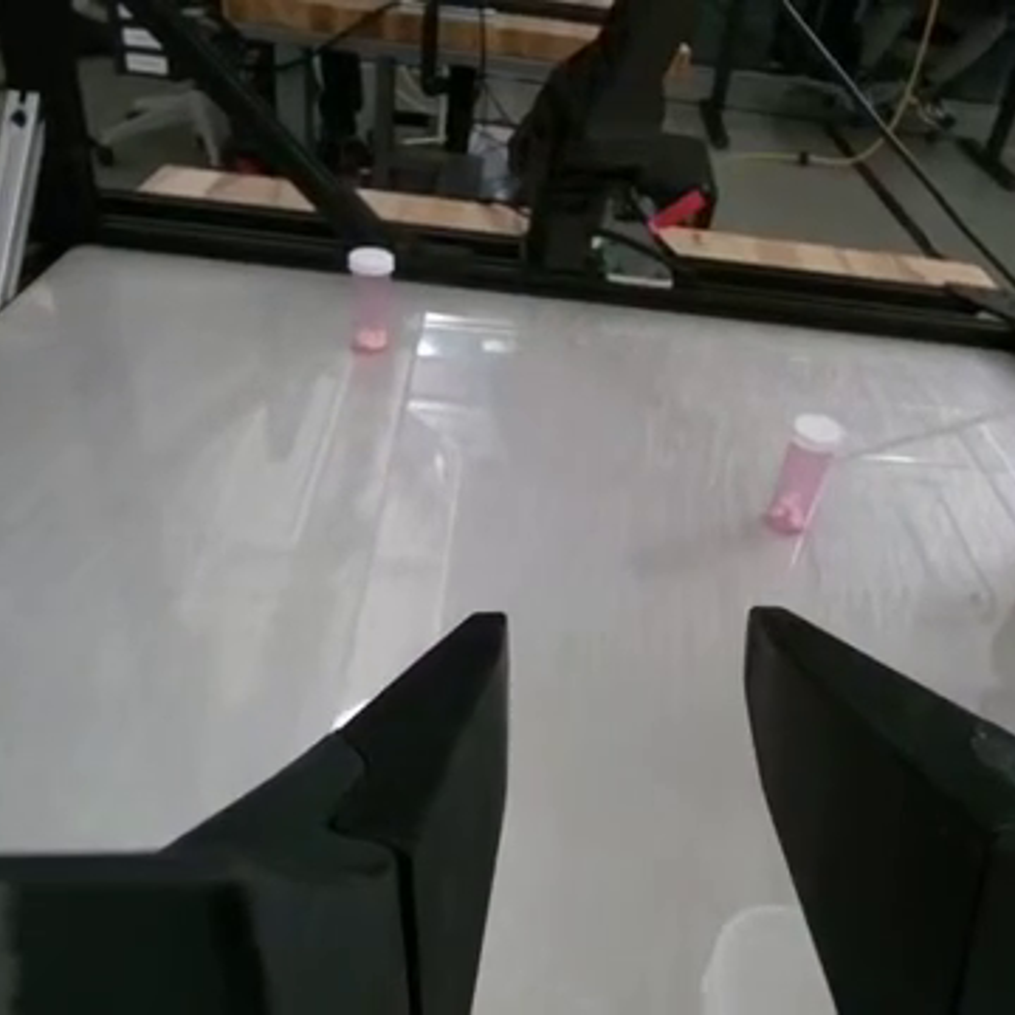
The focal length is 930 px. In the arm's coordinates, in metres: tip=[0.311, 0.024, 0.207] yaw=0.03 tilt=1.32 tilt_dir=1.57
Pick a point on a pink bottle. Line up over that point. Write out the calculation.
Pink bottle: pixel (819, 438)
Where the gripper would land: below the picture
Error right in the picture: about 0.137 m
Error up in the picture: about 0.317 m
Picture right, in the arm's axes = (cos(yaw), sin(yaw)) = (cos(0.03), sin(0.03)) = (1.000, 0.030)
Picture up, in the arm's axes = (-sin(yaw), cos(yaw)) = (-0.030, 1.000)
Move = error right * picture right + error up * picture up = 0.137 * (1.000, 0.030) + 0.317 * (-0.030, 1.000) = (0.127, 0.321) m
Goal = tip + move = (0.311, 0.024) + (0.127, 0.321) = (0.438, 0.345) m
Distance to move = sqrt(0.127^2 + 0.321^2) = 0.345 m
Lined up before moving (within 0.02 m)? 0.345 >= 0.02, so no
